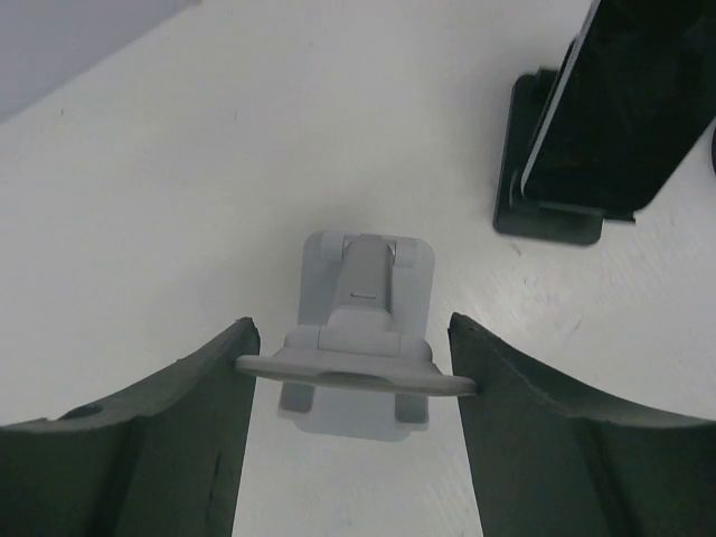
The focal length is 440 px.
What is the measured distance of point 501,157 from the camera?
1.002 feet

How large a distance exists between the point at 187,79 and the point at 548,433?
354 mm

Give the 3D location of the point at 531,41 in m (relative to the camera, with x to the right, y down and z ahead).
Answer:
(0.123, -0.165, 0.308)

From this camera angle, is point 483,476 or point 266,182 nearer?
point 483,476

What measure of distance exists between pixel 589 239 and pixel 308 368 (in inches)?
9.91

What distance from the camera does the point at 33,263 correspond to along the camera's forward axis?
0.338 metres

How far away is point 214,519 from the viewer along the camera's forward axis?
0.324 feet

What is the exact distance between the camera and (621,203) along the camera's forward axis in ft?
0.787

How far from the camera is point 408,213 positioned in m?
0.310

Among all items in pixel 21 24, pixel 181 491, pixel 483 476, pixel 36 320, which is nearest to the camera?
pixel 181 491

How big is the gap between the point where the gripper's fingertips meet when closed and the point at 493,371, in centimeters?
5.9

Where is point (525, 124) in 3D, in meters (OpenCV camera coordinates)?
(0.114, -0.103, 0.299)

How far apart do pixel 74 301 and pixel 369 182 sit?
24.3 cm

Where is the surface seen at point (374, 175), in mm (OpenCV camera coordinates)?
(11, -71, 314)

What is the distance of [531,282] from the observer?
29.9 centimetres

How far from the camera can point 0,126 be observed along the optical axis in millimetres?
348

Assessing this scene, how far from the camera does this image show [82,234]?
335mm

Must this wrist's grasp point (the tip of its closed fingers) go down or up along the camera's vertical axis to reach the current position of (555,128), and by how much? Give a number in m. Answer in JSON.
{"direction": "up", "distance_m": 0.090}

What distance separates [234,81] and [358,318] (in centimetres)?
26.0

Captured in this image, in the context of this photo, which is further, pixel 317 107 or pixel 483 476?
pixel 317 107

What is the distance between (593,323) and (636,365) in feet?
0.126

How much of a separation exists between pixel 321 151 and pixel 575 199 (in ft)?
0.569

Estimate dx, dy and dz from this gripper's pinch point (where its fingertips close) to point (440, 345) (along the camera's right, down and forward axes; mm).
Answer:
(58, 31, 154)

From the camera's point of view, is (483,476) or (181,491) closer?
(181,491)

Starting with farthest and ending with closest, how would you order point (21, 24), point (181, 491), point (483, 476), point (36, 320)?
1. point (36, 320)
2. point (21, 24)
3. point (483, 476)
4. point (181, 491)

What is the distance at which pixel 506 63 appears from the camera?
12.16 inches

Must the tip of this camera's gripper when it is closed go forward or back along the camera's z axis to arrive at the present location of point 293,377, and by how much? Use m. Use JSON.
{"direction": "back", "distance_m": 0.039}
